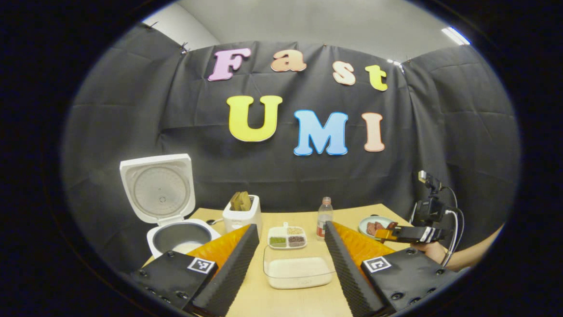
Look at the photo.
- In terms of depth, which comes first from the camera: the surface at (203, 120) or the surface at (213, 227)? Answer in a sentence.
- Comparing the surface at (203, 120) with the surface at (213, 227), the nearer to the camera is the surface at (213, 227).
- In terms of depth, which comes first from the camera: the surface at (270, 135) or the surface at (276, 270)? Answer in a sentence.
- Comparing the surface at (270, 135) with the surface at (276, 270), the nearer to the camera is the surface at (276, 270).
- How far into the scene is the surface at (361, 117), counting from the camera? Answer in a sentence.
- From the viewpoint of this photo, the surface at (361, 117) is 92.2 cm away.
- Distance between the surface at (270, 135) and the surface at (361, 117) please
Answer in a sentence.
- The surface at (361, 117) lies at a distance from the surface at (270, 135) of about 63.9 cm.
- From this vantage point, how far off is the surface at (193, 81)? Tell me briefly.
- The surface at (193, 81) sits 86.0 cm from the camera.
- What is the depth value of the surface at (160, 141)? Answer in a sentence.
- Along the camera's viewing axis, the surface at (160, 141) is 85.8 cm out.
